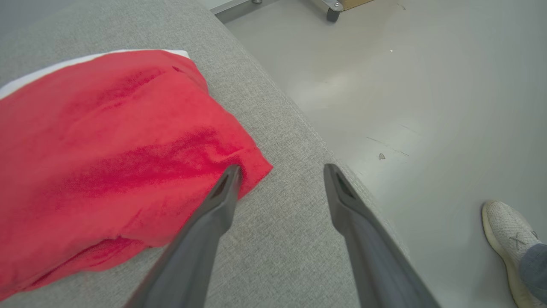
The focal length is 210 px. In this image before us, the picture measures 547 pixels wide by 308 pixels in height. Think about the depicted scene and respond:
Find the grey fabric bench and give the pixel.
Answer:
(273, 239)

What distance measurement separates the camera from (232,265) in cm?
13.9

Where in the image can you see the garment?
(107, 162)
